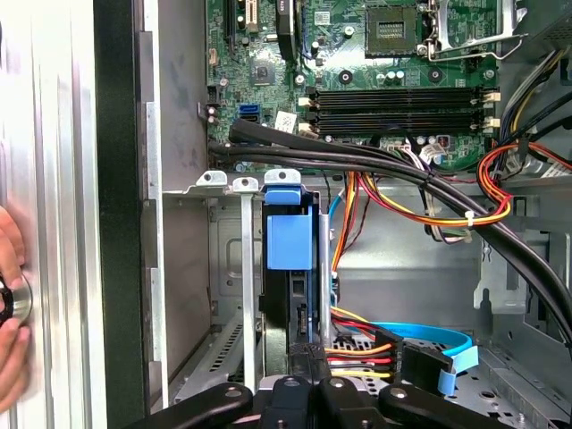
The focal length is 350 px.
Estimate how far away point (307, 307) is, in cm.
17.6
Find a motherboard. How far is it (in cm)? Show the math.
Location: (332, 71)
Endpoints: (207, 81), (496, 85)
Size in the image = √((496 - 207)² + (85 - 81)²) = 289 px
Real size ≈ 24.4 cm
Depth = focal length · real size / size in the image = 350 · 24.4 / 289 = 29.6 cm
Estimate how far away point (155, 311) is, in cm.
16.4
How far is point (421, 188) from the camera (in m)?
0.24
